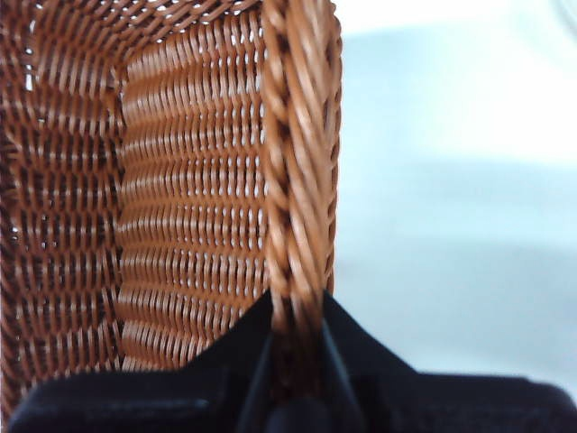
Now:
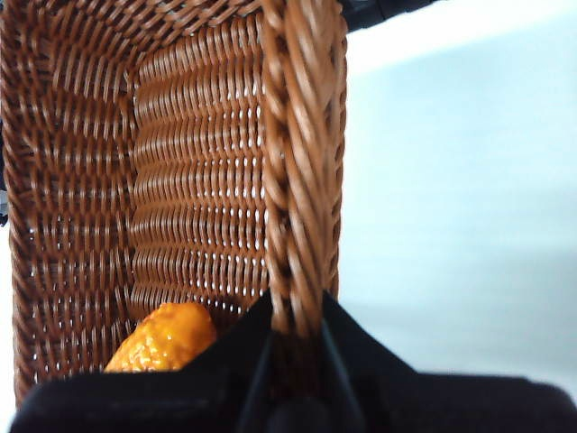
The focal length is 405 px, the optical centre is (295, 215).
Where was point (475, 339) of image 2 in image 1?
[368, 198]
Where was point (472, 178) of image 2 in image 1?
[388, 54]
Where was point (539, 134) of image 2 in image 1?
[453, 19]
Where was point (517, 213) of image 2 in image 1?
[421, 89]
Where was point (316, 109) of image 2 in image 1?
moved
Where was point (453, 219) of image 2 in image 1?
[364, 91]
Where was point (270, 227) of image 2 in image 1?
moved
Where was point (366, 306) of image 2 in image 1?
hidden
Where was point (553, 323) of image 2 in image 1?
[435, 184]
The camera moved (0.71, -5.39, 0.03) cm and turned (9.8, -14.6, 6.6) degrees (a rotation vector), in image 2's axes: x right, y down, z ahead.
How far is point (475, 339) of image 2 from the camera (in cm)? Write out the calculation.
In image 1: (368, 198)
Lens distortion: small
With the camera's turn undone = (368, 198) rotated by (-9.8, 14.6, -6.6) degrees = (485, 254)
Disparity in y = 254 − 339 = -85 px
Pixels from centre = 254 − 215 = 39 px
Depth = (focal length × move down − pixels from centre × move ahead) / disparity = (405 × (-5.39) − 39 × 0.03) / (-85) = (-2182.95 − 1.17) / (-85) = -2184.12 / (-85) = 25.7 cm
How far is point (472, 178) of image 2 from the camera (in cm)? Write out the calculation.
In image 1: (388, 54)
Lens distortion: small
With the camera's turn undone = (388, 54) rotated by (-9.8, 14.6, -6.6) degrees = (480, 104)
Disparity in y = 104 − 178 = -74 px
Pixels from centre = 104 − 215 = -111 px
Depth = (focal length × move down − pixels from centre × move ahead) / disparity = (405 × (-5.39) − (-111) × 0.03) / (-74) = (-2182.95 − (-3.33)) / (-74) = -2179.62 / (-74) = 29.5 cm
